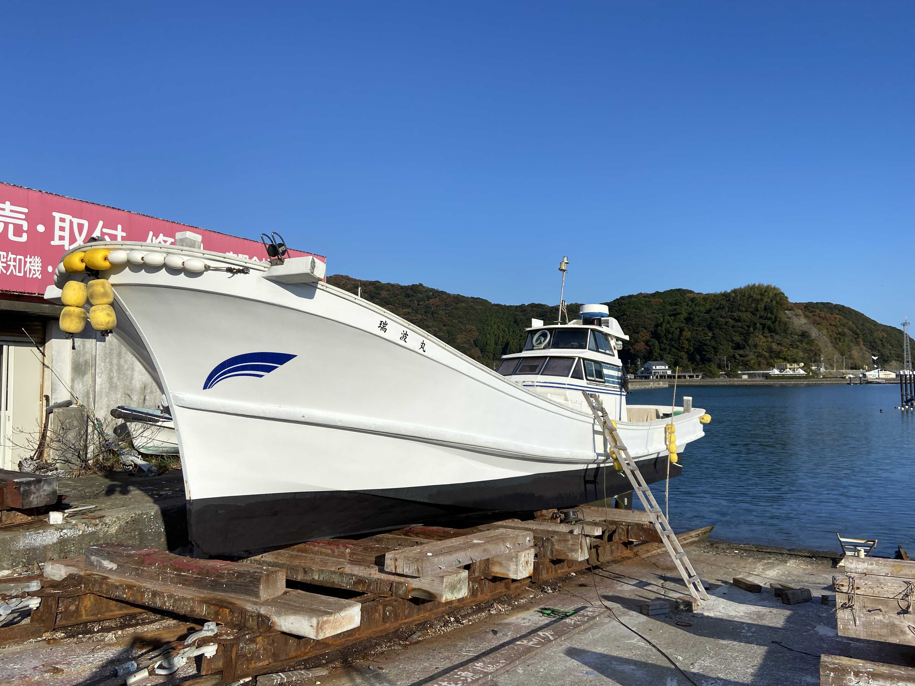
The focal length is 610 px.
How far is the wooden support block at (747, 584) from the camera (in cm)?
671.1
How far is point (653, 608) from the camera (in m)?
5.797
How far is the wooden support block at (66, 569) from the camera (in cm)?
499.2
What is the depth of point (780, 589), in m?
6.348
